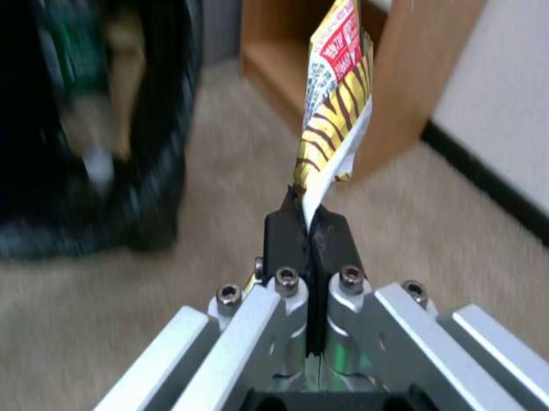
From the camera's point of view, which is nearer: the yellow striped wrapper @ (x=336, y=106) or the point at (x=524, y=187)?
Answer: yellow striped wrapper @ (x=336, y=106)
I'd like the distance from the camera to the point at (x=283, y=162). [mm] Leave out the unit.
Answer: 607
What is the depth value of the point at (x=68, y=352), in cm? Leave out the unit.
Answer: 35.6
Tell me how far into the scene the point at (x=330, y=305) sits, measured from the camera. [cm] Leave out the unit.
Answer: 9.3
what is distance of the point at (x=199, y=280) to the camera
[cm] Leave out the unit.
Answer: 43.5
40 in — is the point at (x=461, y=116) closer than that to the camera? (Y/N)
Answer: Y
